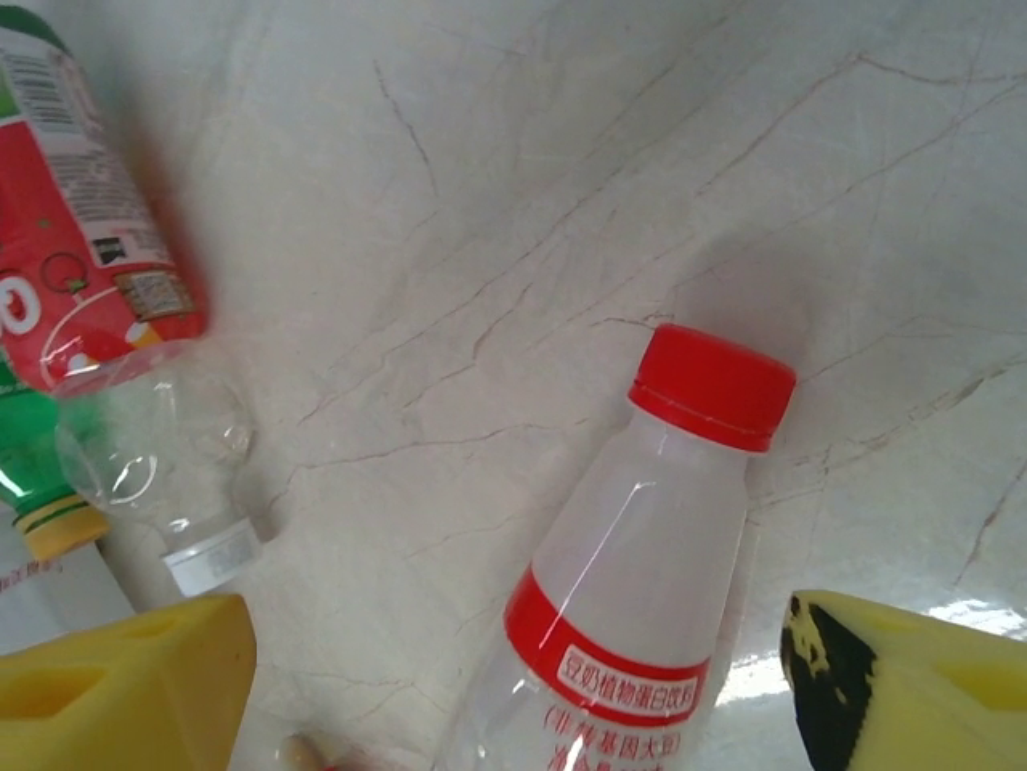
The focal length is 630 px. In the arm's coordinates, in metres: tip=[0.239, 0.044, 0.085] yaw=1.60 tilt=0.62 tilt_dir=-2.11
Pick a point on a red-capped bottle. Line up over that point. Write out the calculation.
Red-capped bottle: at (642, 611)
Spot straight below the gripper: (614, 540)
Gap right in the image ~ 0.007 m
Gap up in the image ~ -0.013 m
Image right, in the arm's axes = (cos(yaw), sin(yaw)) = (cos(1.60), sin(1.60)) = (-0.029, 1.000)
Image up, in the arm's axes = (-sin(yaw), cos(yaw)) = (-1.000, -0.029)
Move = gap right * image right + gap up * image up = 0.007 * (-0.029, 1.000) + (-0.013) * (-1.000, -0.029) = (0.013, 0.007) m
New position = tip + move = (0.239, 0.044) + (0.013, 0.007) = (0.252, 0.051) m
Length of the move = sqrt(0.013**2 + 0.007**2) = 0.015 m
Already lined up (within 0.02 m)? 0.015 < 0.02, so yes
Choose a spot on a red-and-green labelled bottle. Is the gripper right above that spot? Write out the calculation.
Red-and-green labelled bottle: at (81, 241)
Spot straight below the gripper: (614, 540)
Gap right in the image ~ -0.178 m
Gap up in the image ~ 0.067 m
Image right, in the arm's axes = (cos(yaw), sin(yaw)) = (cos(1.60), sin(1.60)) = (-0.029, 1.000)
Image up, in the arm's axes = (-sin(yaw), cos(yaw)) = (-1.000, -0.029)
Move = gap right * image right + gap up * image up = -0.178 * (-0.029, 1.000) + 0.067 * (-1.000, -0.029) = (-0.062, -0.180) m
New position = tip + move = (0.239, 0.044) + (-0.062, -0.180) = (0.177, -0.136) m
Length of the move = sqrt((-0.062)**2 + (-0.180)**2) = 0.190 m
Lined up (within 0.02 m)? 0.190 >= 0.02, so no
